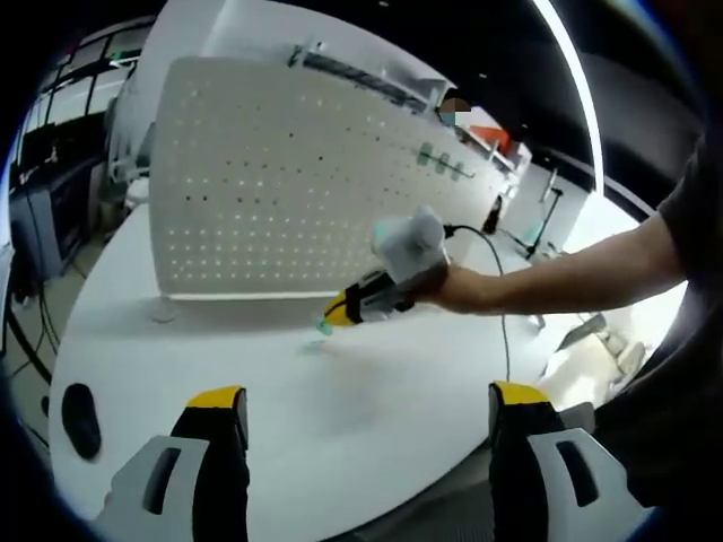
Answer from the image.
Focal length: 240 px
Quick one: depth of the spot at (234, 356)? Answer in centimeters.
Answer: 29.0 centimeters from the camera.
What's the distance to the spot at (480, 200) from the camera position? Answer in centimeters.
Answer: Maybe 53.0 centimeters.
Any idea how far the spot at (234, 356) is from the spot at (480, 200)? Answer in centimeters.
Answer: Estimated: 61.1 centimeters.
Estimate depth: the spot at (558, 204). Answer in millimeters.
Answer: I'd estimate 3842 millimeters.
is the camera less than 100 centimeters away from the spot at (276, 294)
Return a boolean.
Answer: true
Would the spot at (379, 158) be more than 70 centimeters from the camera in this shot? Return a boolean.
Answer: false
